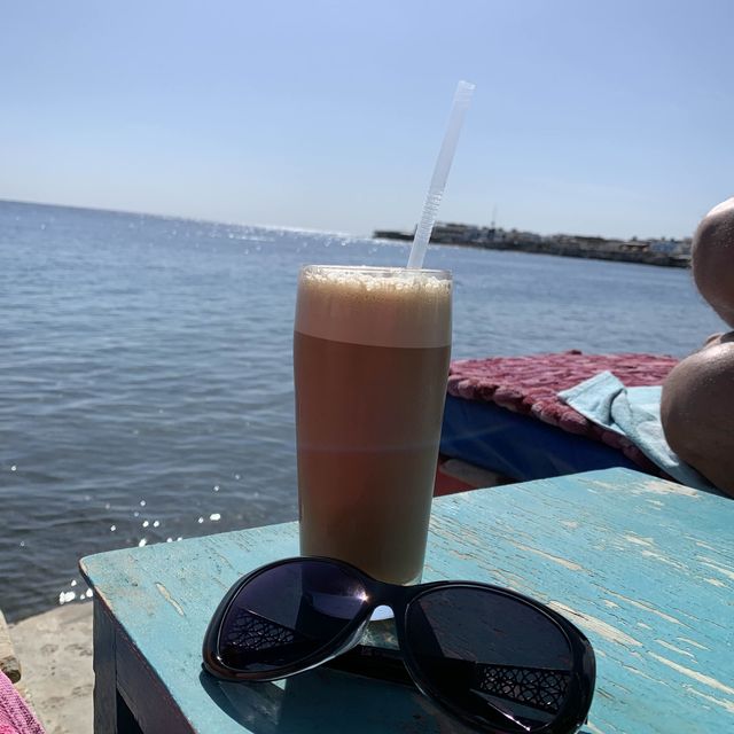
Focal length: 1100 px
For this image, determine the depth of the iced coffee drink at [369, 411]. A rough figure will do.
44 centimeters.
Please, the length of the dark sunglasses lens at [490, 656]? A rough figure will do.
7 centimeters.
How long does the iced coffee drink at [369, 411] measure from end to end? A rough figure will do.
12 centimeters.
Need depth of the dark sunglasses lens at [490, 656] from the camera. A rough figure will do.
42 centimeters.
